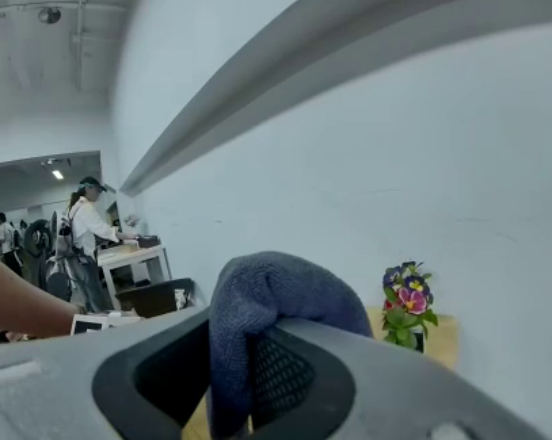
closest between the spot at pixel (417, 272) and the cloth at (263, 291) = cloth at (263, 291)
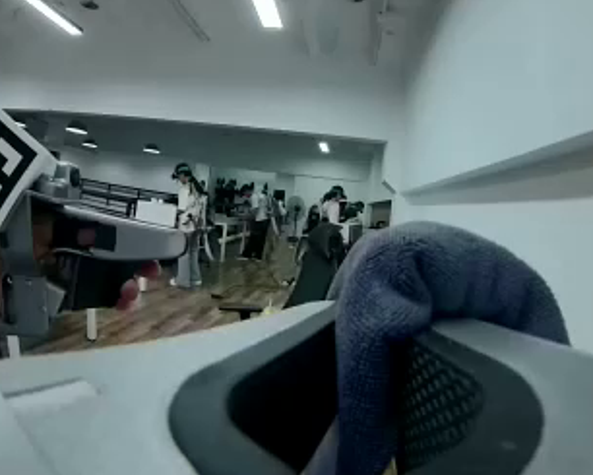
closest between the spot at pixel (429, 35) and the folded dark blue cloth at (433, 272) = folded dark blue cloth at (433, 272)
